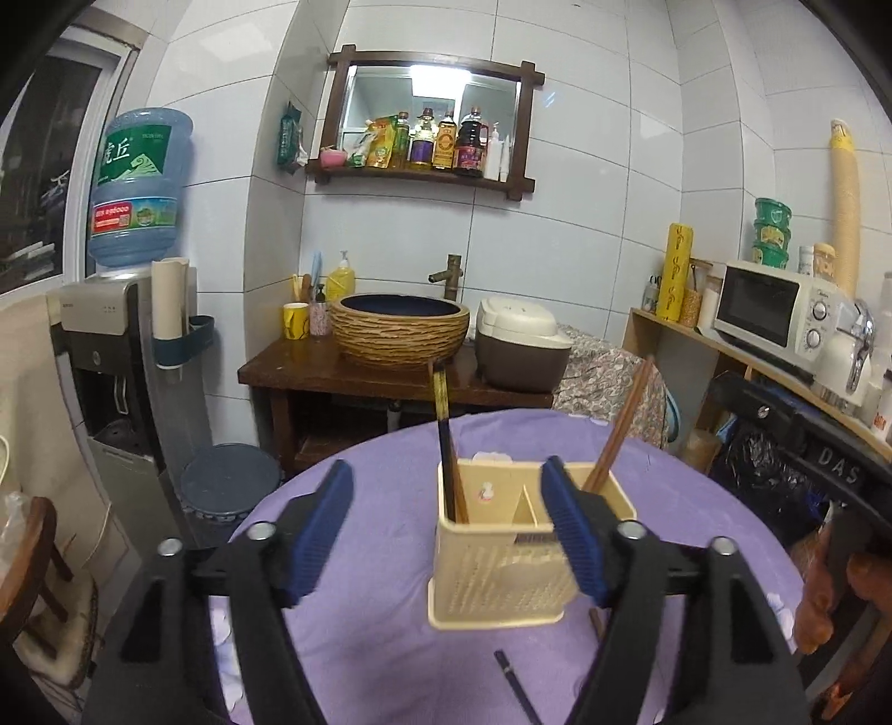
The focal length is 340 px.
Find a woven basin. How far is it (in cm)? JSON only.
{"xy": [385, 330], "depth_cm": 75.9}
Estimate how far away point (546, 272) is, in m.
1.162
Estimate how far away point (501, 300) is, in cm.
88.4
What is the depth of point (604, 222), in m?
1.098
